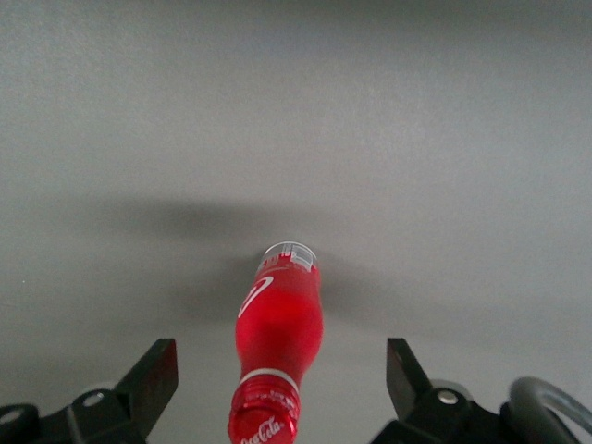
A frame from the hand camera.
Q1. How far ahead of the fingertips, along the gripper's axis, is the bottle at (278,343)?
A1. Roughly 0.011m

